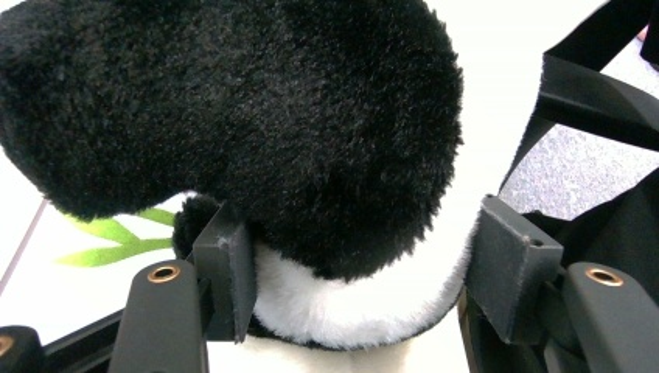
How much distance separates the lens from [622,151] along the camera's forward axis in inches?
49.78

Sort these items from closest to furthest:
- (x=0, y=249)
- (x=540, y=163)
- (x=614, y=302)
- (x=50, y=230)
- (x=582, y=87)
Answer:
(x=614, y=302) < (x=0, y=249) < (x=50, y=230) < (x=582, y=87) < (x=540, y=163)

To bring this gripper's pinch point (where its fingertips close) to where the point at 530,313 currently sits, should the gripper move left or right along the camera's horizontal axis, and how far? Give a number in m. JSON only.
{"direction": "right", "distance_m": 0.031}

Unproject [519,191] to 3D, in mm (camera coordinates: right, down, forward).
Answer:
(630, 17, 1112)

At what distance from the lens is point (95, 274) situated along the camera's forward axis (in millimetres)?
231

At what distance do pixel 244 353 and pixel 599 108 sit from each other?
0.396m

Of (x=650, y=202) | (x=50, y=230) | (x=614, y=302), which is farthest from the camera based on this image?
(x=650, y=202)

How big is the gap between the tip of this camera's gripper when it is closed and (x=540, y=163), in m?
1.307

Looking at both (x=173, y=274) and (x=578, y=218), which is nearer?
(x=173, y=274)

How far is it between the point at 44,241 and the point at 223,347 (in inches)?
5.94

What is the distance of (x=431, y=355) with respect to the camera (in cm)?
22.9

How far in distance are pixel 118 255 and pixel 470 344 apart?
1.068 feet

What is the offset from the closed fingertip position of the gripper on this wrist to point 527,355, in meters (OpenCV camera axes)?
(0.163, 0.139, 0.178)

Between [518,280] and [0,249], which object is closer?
[518,280]

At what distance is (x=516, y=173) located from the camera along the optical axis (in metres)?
1.153

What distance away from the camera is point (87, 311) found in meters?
0.218

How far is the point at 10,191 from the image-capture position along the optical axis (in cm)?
21.8

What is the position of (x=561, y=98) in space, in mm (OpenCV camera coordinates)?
(235, -89, 338)

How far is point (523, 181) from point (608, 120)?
88.2 cm

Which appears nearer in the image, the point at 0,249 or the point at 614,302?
the point at 614,302

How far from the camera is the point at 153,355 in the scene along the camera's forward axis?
49mm

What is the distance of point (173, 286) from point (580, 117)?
0.411 m

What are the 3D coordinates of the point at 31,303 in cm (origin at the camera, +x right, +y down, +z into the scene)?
(-19.3, 7.6, 21.7)

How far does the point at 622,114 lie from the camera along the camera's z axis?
0.338 meters

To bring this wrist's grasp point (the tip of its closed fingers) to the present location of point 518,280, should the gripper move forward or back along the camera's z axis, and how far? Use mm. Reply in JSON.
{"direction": "back", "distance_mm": 47}

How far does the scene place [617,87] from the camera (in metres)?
0.362

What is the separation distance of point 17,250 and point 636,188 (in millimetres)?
538
